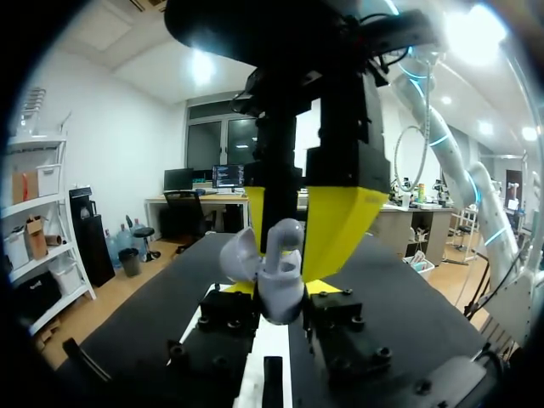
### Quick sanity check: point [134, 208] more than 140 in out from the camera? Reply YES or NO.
NO

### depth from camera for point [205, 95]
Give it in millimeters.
2596 mm

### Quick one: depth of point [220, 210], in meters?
2.384 m

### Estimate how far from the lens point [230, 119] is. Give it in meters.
2.864 m

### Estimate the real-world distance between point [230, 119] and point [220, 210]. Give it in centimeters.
169.9 cm

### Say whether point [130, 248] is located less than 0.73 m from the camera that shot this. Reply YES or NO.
NO

